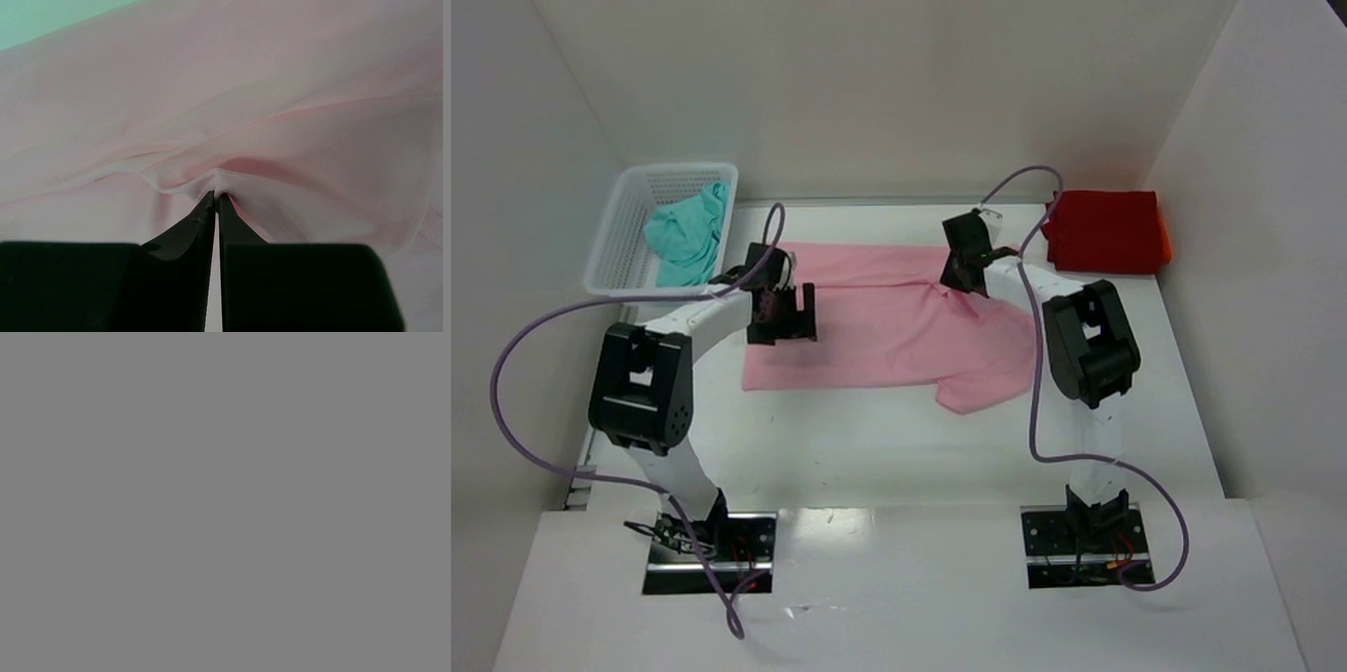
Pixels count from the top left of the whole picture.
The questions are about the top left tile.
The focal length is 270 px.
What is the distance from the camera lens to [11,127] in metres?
0.213

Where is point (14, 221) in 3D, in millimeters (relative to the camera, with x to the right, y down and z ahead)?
(-182, 49, 229)

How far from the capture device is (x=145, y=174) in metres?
0.183

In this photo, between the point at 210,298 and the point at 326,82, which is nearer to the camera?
the point at 326,82

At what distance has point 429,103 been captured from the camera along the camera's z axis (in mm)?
141

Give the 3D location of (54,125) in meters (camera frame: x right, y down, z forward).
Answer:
(-0.130, -0.029, 0.201)

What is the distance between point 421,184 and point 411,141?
2.4 cm

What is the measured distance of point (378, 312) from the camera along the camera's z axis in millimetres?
29

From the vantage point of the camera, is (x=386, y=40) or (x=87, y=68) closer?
(x=386, y=40)

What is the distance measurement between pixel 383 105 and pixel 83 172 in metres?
0.202

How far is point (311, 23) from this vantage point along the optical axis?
14.9 centimetres

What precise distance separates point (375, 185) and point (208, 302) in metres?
0.138

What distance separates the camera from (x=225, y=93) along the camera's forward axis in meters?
0.166

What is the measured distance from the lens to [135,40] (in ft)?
0.574

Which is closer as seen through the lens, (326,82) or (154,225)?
(326,82)

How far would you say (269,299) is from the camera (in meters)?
0.030

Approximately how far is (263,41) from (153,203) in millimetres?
127
